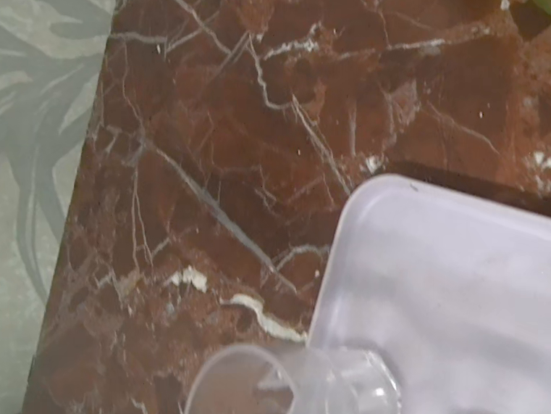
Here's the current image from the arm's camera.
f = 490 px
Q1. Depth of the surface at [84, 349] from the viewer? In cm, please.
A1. Approximately 52.4 centimeters

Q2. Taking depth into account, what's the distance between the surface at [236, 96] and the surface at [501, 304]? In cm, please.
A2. Approximately 26.7 centimeters

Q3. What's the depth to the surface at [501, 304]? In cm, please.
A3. Approximately 23.8 centimeters

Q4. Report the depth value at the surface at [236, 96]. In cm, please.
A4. Approximately 41.9 centimeters

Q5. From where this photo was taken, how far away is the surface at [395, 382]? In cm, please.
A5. Approximately 27.7 centimeters

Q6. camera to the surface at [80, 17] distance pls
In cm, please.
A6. Approximately 64.2 centimeters

